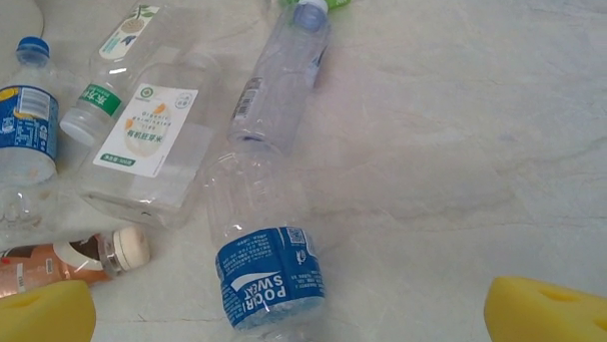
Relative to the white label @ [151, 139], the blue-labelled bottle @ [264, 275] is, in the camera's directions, 9.5 cm to the right, 8.2 cm down and 8.6 cm back.
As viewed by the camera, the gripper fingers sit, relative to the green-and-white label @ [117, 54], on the right.
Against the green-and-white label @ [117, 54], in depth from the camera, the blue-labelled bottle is closer.
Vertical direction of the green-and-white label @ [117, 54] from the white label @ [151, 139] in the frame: up
